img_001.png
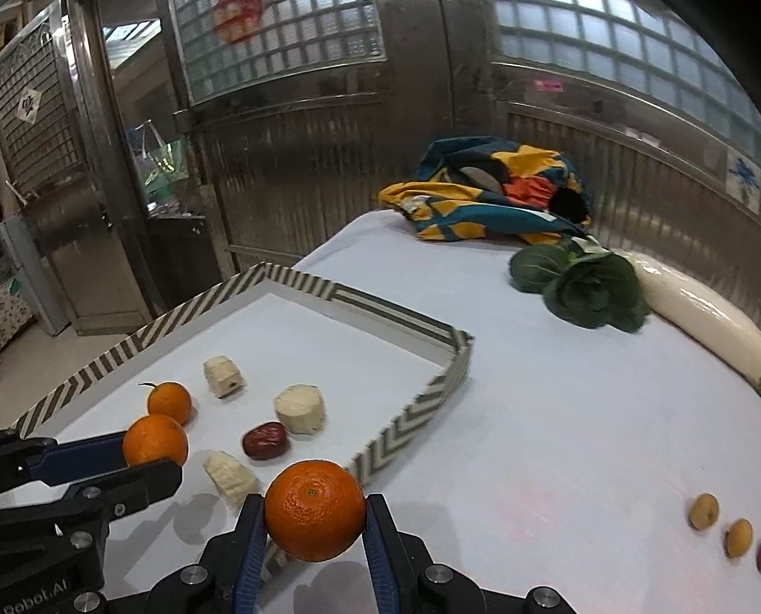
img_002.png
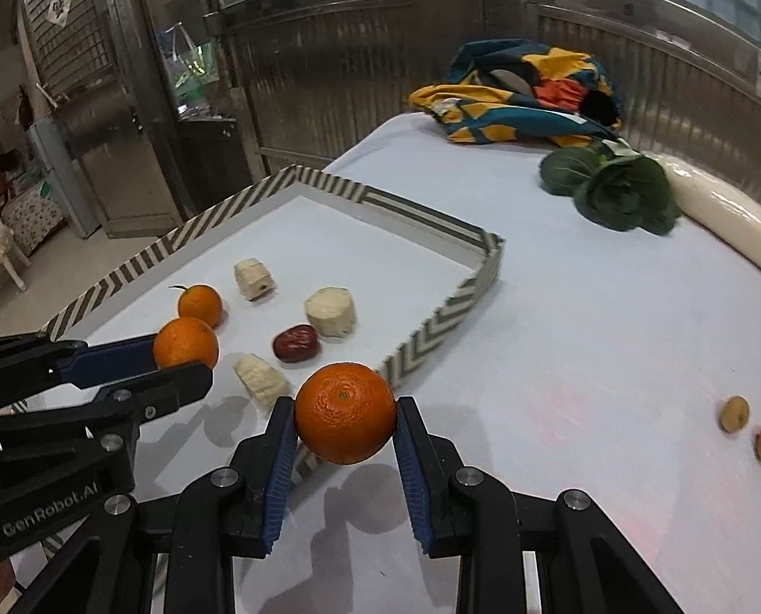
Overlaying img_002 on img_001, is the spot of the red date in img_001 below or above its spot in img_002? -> below
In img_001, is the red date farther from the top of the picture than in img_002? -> yes
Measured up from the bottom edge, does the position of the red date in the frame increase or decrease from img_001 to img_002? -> increase
